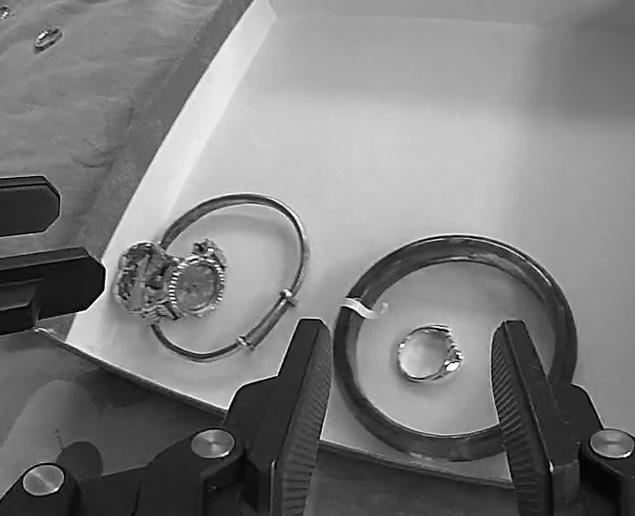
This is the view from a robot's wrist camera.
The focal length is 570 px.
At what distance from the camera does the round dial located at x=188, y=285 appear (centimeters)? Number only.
21.2
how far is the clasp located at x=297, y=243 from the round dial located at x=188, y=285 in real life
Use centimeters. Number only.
4.4
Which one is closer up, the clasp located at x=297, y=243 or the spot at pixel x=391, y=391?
spot at pixel x=391, y=391
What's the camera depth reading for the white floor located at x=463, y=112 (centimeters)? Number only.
22.2
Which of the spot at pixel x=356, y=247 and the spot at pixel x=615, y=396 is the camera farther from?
spot at pixel x=356, y=247
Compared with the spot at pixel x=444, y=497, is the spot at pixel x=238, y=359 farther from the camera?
yes
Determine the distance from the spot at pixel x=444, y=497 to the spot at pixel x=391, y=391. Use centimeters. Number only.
3.9
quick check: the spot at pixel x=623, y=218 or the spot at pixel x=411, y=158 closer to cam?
spot at pixel x=623, y=218
